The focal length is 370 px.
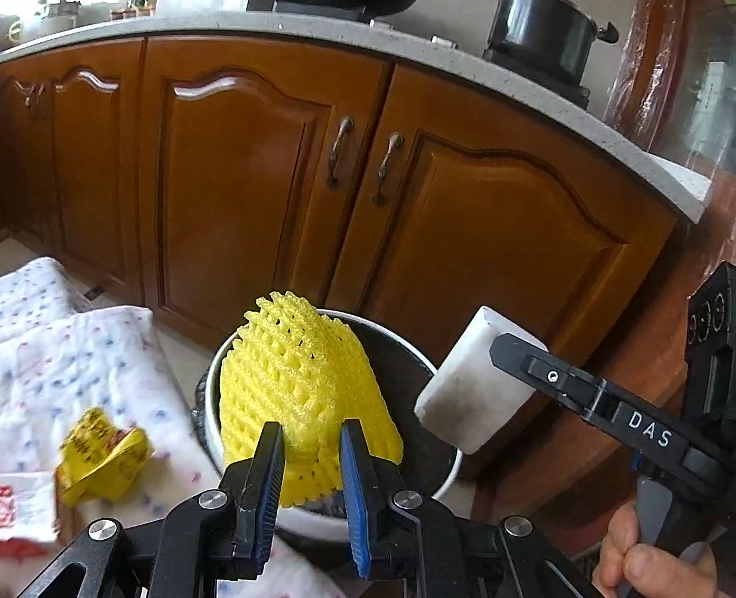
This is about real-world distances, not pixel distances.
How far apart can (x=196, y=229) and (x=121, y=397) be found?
19.55 inches

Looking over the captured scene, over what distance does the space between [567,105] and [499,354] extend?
0.356 meters

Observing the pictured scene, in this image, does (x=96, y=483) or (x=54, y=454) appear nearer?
(x=96, y=483)

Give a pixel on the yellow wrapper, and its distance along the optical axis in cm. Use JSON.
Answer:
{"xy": [103, 457], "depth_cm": 15.0}

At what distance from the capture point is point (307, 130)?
0.493m

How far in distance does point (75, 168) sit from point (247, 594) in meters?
0.967

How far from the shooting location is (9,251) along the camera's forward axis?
34.75 inches

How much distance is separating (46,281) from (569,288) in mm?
740

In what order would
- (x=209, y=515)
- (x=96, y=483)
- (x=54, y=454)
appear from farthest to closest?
1. (x=54, y=454)
2. (x=96, y=483)
3. (x=209, y=515)

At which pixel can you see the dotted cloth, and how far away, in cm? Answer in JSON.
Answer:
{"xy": [46, 352], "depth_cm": 21.8}

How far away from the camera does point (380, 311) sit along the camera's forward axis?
617 mm

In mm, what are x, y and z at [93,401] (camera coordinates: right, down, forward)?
(-200, 73, 207)

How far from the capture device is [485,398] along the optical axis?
0.209 meters

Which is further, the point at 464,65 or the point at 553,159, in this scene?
the point at 553,159

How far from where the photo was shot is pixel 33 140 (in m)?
0.644

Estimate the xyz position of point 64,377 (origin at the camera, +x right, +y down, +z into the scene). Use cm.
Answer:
(-23.6, 5.7, 21.0)

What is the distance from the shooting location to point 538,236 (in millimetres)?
474

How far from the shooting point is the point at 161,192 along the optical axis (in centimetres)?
62.2

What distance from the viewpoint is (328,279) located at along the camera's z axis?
0.614m
